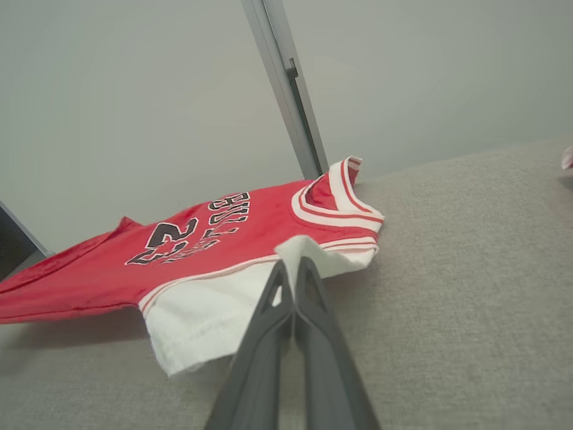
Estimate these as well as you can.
direct distance the spot at (569, 132)–the grey wall located at (86, 90) - 1.052 m.
camera-nearest of the spot at (376, 60) and the grey wall located at (86, 90) - The spot at (376, 60).
camera range to the spot at (252, 134) - 0.702 m.
nearer of the spot at (440, 390) and the spot at (504, 105) - The spot at (440, 390).
